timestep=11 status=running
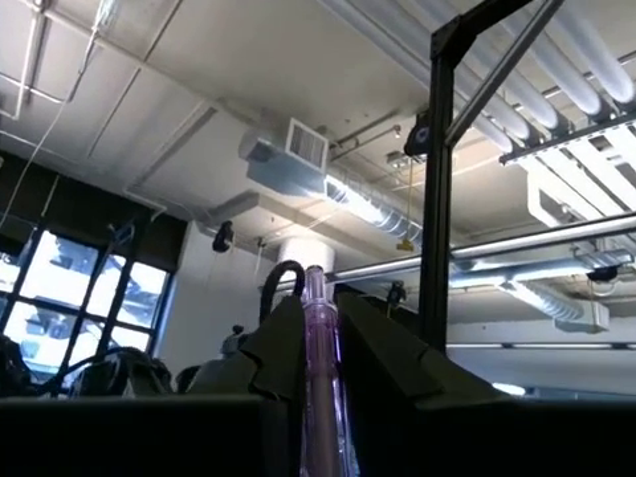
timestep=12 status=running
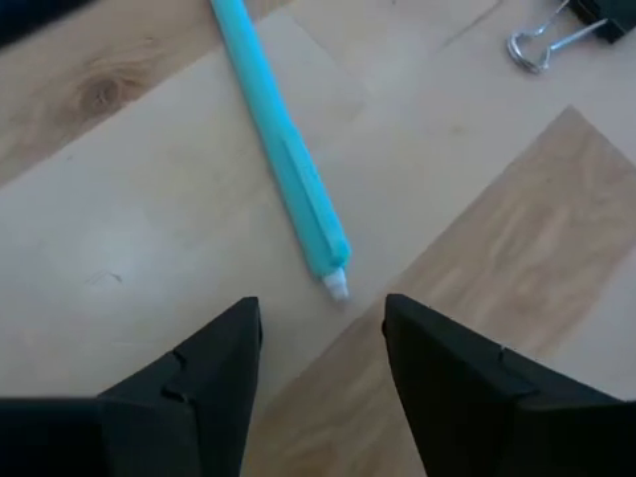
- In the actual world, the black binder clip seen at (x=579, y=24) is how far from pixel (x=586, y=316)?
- It's about 0.11 m.
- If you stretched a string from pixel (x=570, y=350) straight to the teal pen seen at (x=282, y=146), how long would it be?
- Approximately 0.10 m.
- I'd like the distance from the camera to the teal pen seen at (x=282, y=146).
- Estimated at 0.12 m.
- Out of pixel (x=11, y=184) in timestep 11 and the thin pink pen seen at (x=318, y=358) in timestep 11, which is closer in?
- The thin pink pen seen at (x=318, y=358) in timestep 11 is in front.
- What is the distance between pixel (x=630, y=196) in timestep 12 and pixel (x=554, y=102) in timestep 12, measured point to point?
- Close to 0.04 m.
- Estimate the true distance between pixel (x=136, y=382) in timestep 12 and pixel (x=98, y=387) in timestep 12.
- Best guess: 0.05 m.
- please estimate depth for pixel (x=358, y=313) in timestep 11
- Depth: 0.09 m.
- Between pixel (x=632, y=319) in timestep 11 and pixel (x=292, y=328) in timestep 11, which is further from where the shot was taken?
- Pixel (x=632, y=319) in timestep 11 sits farther back.
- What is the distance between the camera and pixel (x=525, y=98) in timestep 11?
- 2.07 m.
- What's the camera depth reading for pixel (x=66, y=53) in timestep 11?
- It's about 2.93 m away.
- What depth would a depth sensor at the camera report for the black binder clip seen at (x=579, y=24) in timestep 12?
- It's about 0.16 m away.
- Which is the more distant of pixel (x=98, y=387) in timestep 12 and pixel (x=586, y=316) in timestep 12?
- Pixel (x=586, y=316) in timestep 12, by depth.
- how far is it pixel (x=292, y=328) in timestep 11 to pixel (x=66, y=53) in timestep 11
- They're about 3.63 m apart.
